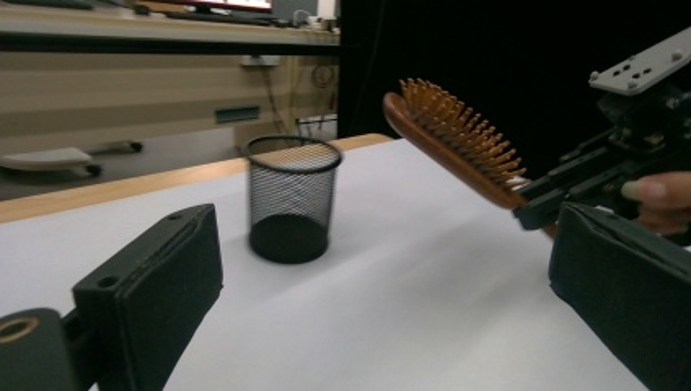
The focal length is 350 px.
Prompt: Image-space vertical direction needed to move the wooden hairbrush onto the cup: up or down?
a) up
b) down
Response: b

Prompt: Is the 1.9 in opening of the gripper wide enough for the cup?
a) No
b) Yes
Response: a

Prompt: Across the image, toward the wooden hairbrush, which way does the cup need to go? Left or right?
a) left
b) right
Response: b

